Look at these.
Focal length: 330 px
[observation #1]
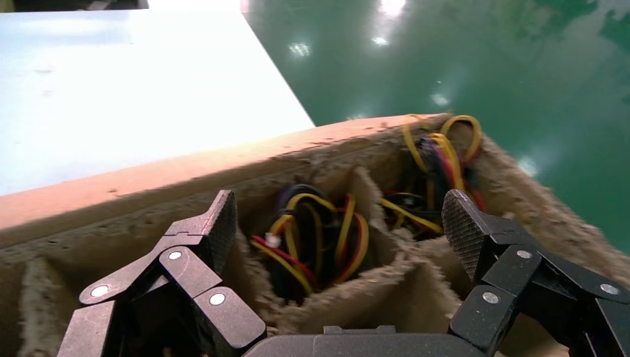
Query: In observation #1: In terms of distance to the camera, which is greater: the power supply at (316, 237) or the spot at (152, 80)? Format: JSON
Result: {"answer": "spot at (152, 80)"}
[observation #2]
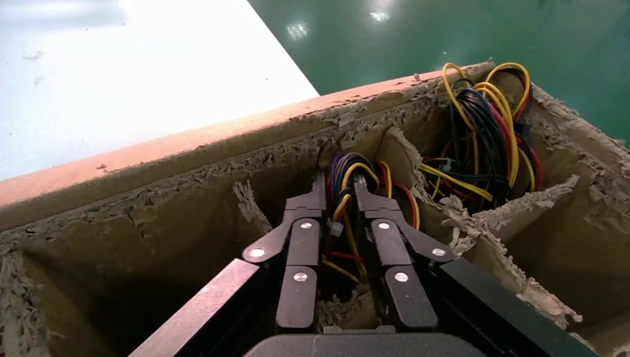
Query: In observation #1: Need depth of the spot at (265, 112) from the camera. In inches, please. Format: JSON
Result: {"answer_in": 24.7}
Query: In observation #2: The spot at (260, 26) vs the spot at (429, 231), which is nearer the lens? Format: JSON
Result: {"answer": "spot at (429, 231)"}
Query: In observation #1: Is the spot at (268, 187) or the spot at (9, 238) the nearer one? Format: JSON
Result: {"answer": "spot at (9, 238)"}
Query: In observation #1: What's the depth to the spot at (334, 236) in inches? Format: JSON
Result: {"answer_in": 8.9}
